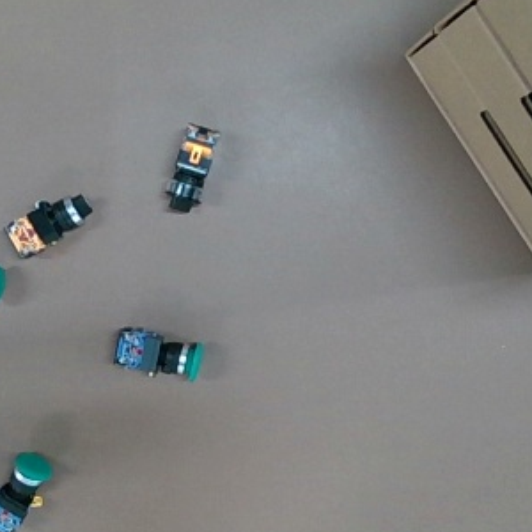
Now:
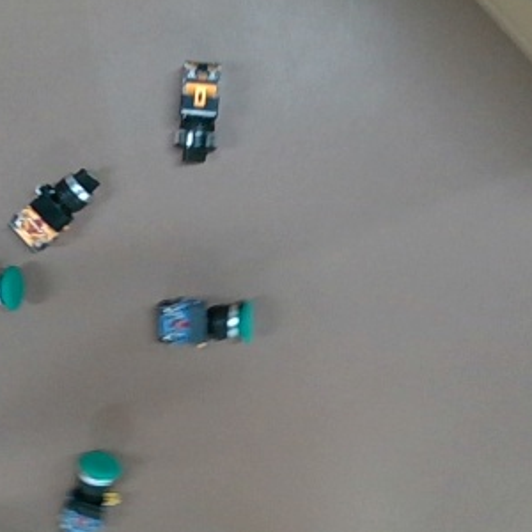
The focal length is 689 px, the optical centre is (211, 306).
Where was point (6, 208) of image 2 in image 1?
[5, 214]
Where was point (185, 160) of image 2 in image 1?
[172, 207]
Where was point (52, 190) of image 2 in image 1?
[49, 208]
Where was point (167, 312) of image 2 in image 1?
[126, 338]
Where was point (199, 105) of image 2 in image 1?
[193, 162]
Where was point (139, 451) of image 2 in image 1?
[72, 462]
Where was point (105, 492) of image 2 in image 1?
[33, 493]
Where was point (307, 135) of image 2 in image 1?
[283, 209]
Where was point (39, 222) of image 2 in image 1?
[31, 232]
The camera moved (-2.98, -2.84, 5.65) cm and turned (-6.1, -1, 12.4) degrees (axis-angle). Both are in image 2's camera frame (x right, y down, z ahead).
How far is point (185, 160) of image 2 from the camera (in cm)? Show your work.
Match in image 1: (172, 207)
Lens distortion: small
With the camera's turn undone = (172, 207) rotated by (6.1, 1, -12.4) degrees = (155, 141)
Parallax in x = 155 - 185 = -30 px
Pixels from centre = 155 - 211 = -56 px
Depth = (focal length * move right - pixels from centre * move ahead) / parallax = (689 * (-2.98) - (-56) * 5.65) / (-30) = (-2053.22 - (-316.4)) / (-30) = -1736.82 / (-30) = 57.9 cm
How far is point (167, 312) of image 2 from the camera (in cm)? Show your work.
Match in image 1: (126, 338)
Lens distortion: small
With the camera's turn undone = (126, 338) rotated by (6.1, 1, -12.4) degrees = (139, 281)
Parallax in y = 281 - 312 = -31 px
Pixels from centre = 281 - 306 = -25 px
Depth = (focal length * move down - pixels from centre * move ahead) / parallax = (689 * (-2.84) - (-25) * 5.65) / (-31) = (-1956.76 - (-141.25)) / (-31) = -1815.51 / (-31) = 58.6 cm
